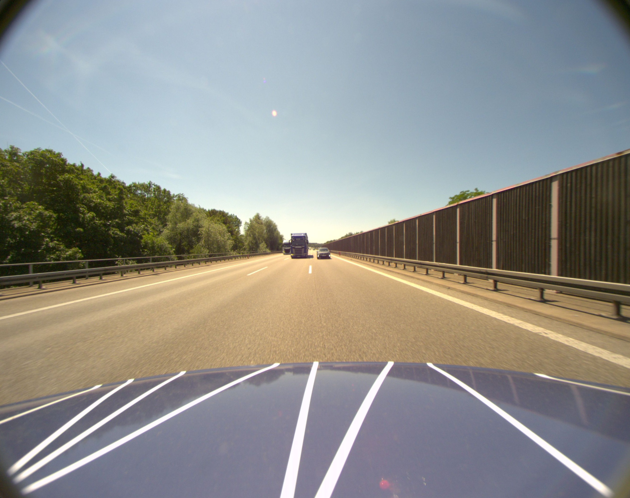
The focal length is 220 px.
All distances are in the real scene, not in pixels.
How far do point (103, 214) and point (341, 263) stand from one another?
66.7ft

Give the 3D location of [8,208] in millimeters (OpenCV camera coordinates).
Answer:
(-16068, -2243, 11563)

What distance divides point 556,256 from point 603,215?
4.57ft

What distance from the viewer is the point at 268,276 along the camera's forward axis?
13356 mm

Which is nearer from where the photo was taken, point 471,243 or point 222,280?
point 471,243

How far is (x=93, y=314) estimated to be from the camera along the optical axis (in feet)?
20.3

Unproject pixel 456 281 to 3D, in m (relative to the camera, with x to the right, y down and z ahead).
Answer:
(5.80, 1.23, 9.17)

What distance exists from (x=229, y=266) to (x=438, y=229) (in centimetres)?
1903

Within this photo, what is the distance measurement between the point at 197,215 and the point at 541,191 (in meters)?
41.7

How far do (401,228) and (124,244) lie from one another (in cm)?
2351

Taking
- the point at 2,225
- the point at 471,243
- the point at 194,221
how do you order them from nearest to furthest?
the point at 471,243 < the point at 2,225 < the point at 194,221

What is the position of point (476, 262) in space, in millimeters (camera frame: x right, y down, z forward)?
(6521, 445, 8982)

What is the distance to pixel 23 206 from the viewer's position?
577 inches

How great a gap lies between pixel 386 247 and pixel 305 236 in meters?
16.4

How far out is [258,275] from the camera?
13938mm

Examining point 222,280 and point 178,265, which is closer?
point 222,280

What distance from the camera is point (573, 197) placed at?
564cm

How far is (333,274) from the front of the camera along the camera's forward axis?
43.2ft

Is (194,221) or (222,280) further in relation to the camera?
(194,221)

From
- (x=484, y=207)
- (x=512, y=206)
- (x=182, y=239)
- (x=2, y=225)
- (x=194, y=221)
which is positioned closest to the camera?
(x=512, y=206)

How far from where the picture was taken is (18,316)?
20.0ft

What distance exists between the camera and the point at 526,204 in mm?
6866

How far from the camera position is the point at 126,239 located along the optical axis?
63.2 feet
